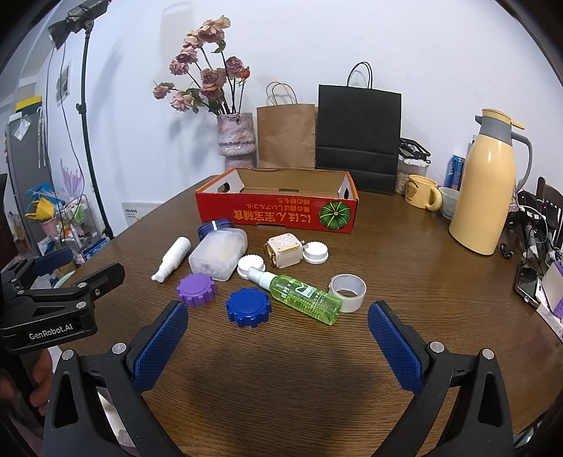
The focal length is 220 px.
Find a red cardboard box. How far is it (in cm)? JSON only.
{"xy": [288, 197], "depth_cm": 38.8}
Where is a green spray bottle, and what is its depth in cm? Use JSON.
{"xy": [303, 297], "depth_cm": 23.3}
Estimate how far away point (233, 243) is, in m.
0.315
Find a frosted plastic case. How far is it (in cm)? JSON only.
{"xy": [215, 256], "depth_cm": 28.8}
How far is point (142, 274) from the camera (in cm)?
30.5
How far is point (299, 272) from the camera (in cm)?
31.2
